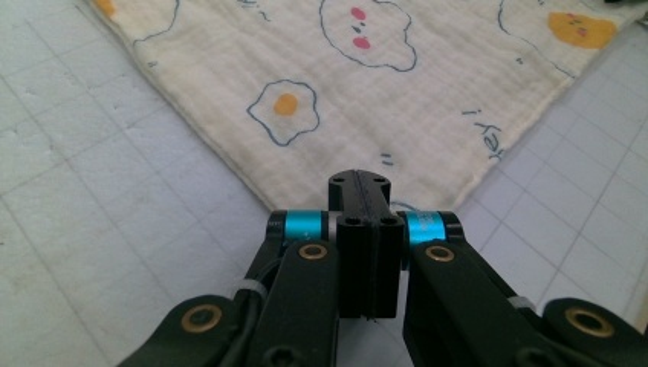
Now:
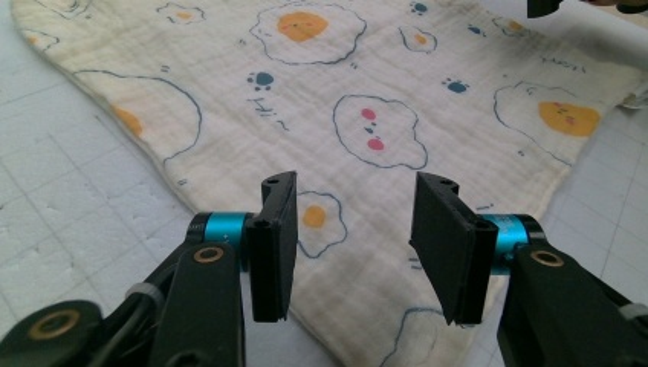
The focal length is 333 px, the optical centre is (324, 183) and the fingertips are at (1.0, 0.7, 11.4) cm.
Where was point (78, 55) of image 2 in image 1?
out of view
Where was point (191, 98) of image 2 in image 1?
out of view
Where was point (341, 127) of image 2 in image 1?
[327, 20]
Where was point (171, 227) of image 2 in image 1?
[153, 118]
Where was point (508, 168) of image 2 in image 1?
[502, 76]
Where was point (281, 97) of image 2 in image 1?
out of view
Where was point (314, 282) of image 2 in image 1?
[280, 167]
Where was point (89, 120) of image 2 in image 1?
[69, 9]
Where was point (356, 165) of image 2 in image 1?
[338, 59]
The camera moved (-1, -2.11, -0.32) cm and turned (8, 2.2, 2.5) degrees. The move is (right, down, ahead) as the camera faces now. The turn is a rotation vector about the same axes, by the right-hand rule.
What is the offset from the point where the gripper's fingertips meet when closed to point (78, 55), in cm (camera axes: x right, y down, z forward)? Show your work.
Same point in image 1: out of view, so can't triangulate
Estimated depth ≈ 17.8 cm
Right of the camera ≈ -13.3 cm
Down from the camera ≈ -6.9 cm
Offset = (right, down, depth) - fingertips = (-13.3, -6.9, 17.8) - (1.0, 0.7, 11.4) = (-14.3, -7.6, 6.4) cm
Is that point where the fingertips would close? no
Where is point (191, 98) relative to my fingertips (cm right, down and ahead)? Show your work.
Same point in image 1: out of view, so can't triangulate
Estimated depth ≈ 17.1 cm
Right of the camera = (x - centre x) × depth / focal length = (191 - 324) × 17.1 / 333 = -6.8 cm
Down from the camera = (y - centre y) × depth / focal length = (98 - 183) × 17.1 / 333 = -4.4 cm
Offset = (right, down, depth) - fingertips = (-6.8, -4.4, 17.1) - (1.0, 0.7, 11.4) = (-7.8, -5.1, 5.7) cm
Is that point where the fingertips would close? no
